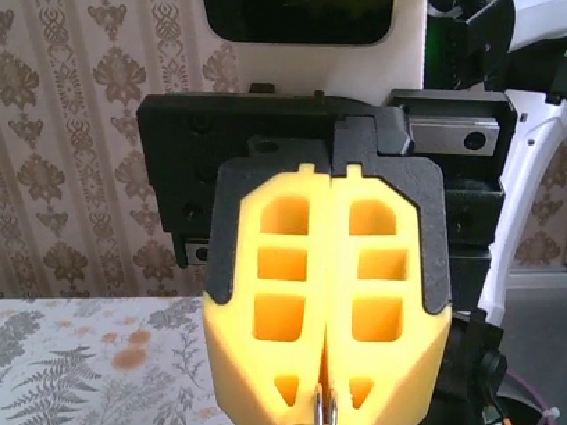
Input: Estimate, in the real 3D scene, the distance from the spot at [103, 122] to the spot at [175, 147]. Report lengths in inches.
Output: Straight line: 25.1 inches.
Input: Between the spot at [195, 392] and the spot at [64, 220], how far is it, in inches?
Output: Roughly 14.3 inches in a straight line.
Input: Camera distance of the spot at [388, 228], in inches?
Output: Maybe 4.9 inches.
